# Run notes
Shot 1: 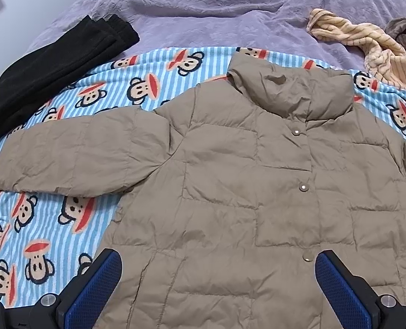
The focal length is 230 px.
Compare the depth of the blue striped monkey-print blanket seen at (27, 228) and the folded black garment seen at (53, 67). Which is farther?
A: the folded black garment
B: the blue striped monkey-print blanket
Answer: A
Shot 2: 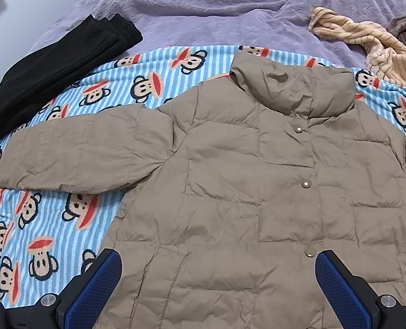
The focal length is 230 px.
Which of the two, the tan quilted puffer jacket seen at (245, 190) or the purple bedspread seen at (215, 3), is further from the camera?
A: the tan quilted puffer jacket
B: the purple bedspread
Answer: B
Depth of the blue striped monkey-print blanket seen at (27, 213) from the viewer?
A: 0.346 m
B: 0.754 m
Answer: A
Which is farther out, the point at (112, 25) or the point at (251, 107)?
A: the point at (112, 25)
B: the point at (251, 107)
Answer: A
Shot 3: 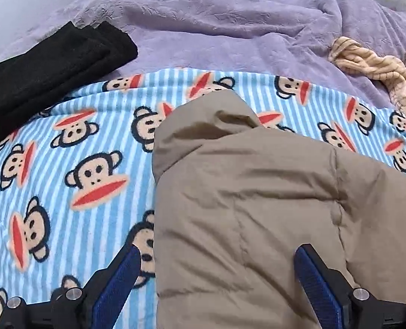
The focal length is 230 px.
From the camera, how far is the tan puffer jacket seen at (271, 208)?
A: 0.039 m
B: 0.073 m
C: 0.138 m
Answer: C
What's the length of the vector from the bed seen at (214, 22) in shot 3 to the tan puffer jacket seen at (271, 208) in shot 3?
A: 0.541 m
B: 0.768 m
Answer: A
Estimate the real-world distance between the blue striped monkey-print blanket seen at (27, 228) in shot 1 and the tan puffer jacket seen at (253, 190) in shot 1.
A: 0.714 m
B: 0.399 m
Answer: B
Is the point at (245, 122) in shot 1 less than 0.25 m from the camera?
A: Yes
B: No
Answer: B
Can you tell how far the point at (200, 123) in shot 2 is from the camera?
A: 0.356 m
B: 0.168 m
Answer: A
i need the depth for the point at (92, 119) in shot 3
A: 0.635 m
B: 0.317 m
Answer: B
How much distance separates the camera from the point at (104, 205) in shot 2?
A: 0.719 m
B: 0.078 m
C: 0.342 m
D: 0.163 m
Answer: C
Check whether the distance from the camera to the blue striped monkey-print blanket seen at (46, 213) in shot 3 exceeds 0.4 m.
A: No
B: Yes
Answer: A
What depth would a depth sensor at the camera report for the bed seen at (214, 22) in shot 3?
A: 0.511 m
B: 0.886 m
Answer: A
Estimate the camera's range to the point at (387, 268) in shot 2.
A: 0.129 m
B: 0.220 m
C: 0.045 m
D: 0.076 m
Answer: B
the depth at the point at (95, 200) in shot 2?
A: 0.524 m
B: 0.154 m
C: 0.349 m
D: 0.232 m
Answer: C
